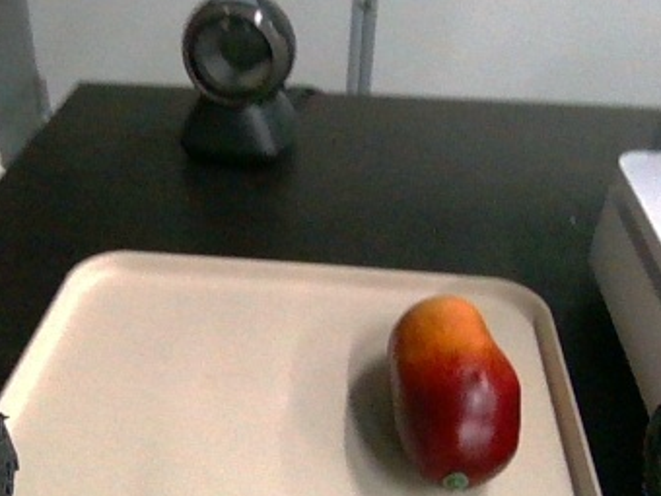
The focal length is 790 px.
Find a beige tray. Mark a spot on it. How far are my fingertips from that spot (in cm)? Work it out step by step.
Where the fingertips would meet: pixel (326, 441), depth ~ 10.0 cm
Beige tray: pixel (195, 401), depth ~ 43.0 cm
Forward = object depth - fingertip depth = 43.0 - 10.0 = 33.0 cm
Right of the fingertips ~ -4.3 cm
Down from the fingertips ~ 5.2 cm
Straight-line distance = sqrt(forward**2 + right**2 + down**2) = sqrt(33.0**2 + (-4.3)**2 + 5.2**2) = 33.7 cm
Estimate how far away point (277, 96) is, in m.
0.662
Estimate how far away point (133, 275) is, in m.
0.527
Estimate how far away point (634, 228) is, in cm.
42.8
